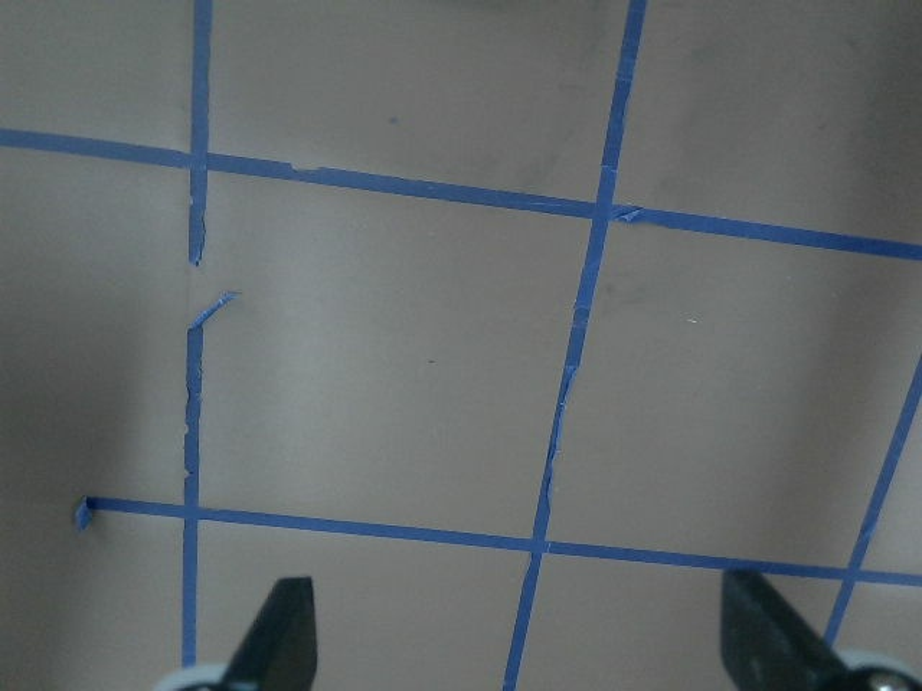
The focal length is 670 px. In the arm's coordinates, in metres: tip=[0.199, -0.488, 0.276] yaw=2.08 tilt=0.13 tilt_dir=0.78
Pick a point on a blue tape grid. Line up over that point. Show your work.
Blue tape grid: at (199, 159)
Going straight down, the gripper lands at: (469, 340)
Offset right in the picture ≈ -0.155 m
Offset up in the picture ≈ 0.116 m
Picture right, in the arm's axes = (cos(yaw), sin(yaw)) = (cos(2.08), sin(2.08)) = (-0.487, 0.873)
Picture up, in the arm's axes = (-sin(yaw), cos(yaw)) = (-0.873, -0.487)
Move = offset right × picture right + offset up × picture up = -0.155 × (-0.487, 0.873) + 0.116 × (-0.873, -0.487) = (-0.026, -0.192) m
Target = tip + move = (0.199, -0.488) + (-0.026, -0.192) = (0.173, -0.680) m
Distance to move = √((-0.026)² + (-0.192)²) = 0.194 m
Already lined up (within 0.02 m)? 0.194 ≥ 0.02, so no
